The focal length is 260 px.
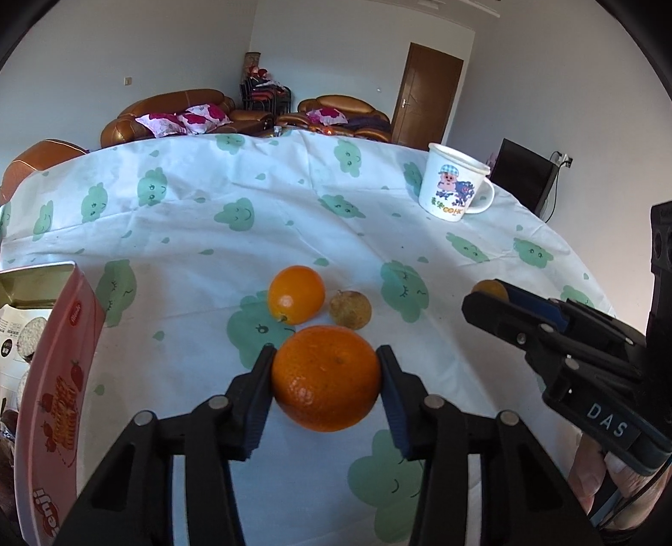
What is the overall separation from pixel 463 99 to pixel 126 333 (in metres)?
4.667

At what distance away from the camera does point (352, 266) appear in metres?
0.226

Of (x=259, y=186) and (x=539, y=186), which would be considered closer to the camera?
(x=259, y=186)

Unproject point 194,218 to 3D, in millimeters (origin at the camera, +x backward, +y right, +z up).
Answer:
(-247, -150, 60)

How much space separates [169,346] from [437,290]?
0.217 m

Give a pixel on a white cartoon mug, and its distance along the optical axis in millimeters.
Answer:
(452, 182), 322 millimeters

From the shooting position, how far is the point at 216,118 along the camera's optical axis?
2349 millimetres

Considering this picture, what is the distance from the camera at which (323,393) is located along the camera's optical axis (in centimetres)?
8.6

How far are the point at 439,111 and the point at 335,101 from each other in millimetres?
1739

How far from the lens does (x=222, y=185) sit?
0.306 meters

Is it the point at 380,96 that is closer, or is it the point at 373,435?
the point at 373,435

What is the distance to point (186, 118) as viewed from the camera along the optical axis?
1962mm

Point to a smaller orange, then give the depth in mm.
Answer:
(297, 294), 158 mm

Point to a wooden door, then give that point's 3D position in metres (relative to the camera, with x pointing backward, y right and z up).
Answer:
[428, 96], at (-3.379, 1.534, 2.897)

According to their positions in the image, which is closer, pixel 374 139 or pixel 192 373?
pixel 192 373

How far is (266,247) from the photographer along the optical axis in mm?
227

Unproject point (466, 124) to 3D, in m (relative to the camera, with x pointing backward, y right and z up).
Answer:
(-3.144, 1.976, 2.264)

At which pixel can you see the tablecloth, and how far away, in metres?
[257, 195], 0.293 metres

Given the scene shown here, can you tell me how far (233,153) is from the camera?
12.06 inches

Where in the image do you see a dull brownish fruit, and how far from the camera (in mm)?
(350, 309), 164 mm

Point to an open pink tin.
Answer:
(56, 379)

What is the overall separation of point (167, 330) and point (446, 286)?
0.234 metres

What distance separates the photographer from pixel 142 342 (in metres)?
0.130
